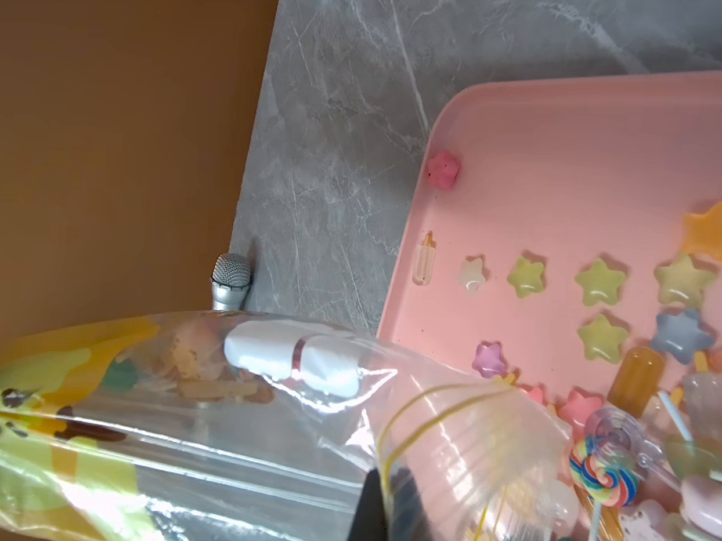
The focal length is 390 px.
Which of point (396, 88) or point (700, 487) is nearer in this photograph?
point (700, 487)

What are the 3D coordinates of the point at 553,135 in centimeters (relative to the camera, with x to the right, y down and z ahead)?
(10.7, -7.0, 20.8)

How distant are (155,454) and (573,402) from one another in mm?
180

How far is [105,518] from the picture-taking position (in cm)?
13.7

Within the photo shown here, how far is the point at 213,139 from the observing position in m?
0.60

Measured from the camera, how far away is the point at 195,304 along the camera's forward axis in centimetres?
66.4

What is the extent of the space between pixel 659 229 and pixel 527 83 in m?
0.10

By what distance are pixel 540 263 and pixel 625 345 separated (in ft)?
0.18

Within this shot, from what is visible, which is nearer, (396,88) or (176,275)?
(396,88)

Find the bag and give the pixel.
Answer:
[208,374]

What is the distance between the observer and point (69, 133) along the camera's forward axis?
52.2 centimetres

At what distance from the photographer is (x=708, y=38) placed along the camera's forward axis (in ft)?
0.52

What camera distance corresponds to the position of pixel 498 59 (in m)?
0.25

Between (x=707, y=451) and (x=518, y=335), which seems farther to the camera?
(x=518, y=335)

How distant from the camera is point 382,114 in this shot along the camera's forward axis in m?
0.34

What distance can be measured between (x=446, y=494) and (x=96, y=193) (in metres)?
0.61

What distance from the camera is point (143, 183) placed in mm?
576

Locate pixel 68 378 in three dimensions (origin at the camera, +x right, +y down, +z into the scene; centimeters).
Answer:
(-10.6, 3.7, 15.1)
